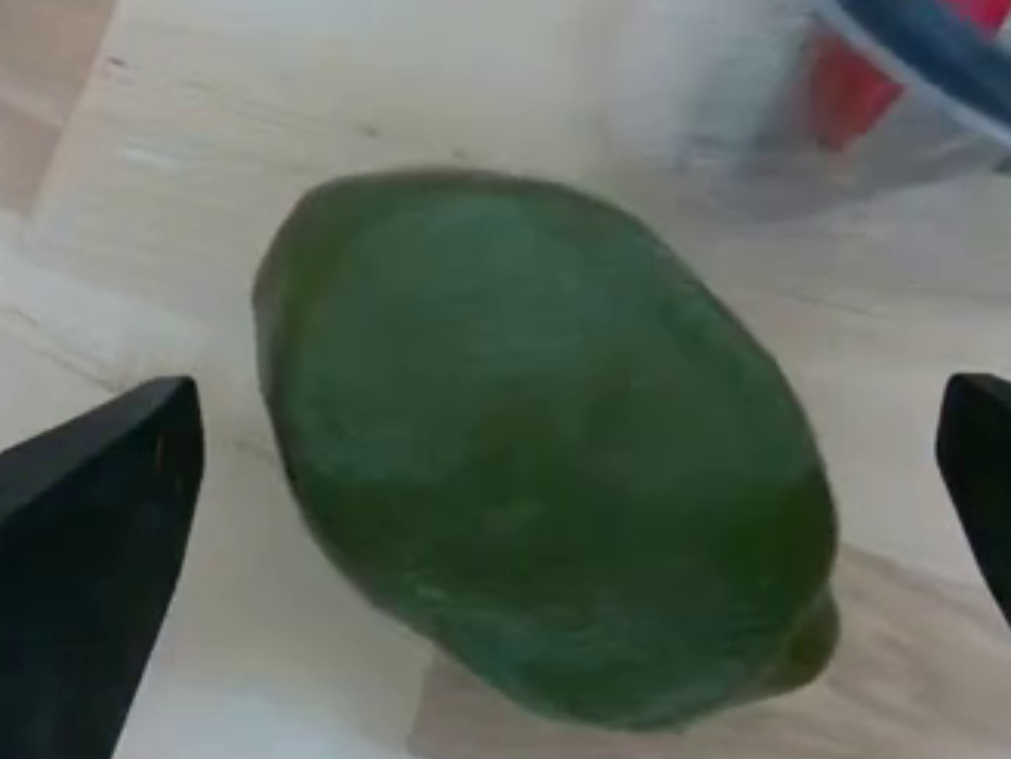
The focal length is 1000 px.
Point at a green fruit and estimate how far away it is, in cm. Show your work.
Position in the image: (547, 445)
Edges: (388, 608), (707, 290)
Size in the image = sqrt((707 - 388)^2 + (608 - 290)^2) = 450 px
True size: about 4.7 cm
Distance = focal length * true size / size in the image = 1000 * 4.7 / 450 = 10.4 cm
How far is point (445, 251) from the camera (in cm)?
10.4
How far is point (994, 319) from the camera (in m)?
0.152
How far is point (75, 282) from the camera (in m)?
0.142
